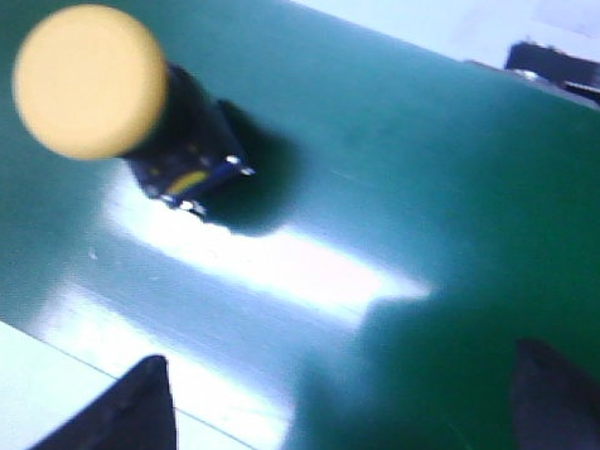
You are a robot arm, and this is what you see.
Prompt: Nearer to camera: the point at <85, 434>, or the point at <467, 77>?
Response: the point at <85, 434>

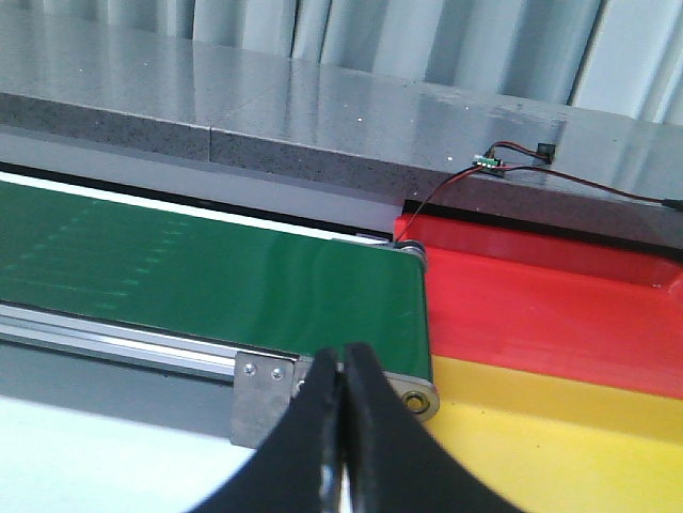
Prompt: Nearer to camera: the point at <57, 314>, or the point at <606, 313>?
Response: the point at <57, 314>

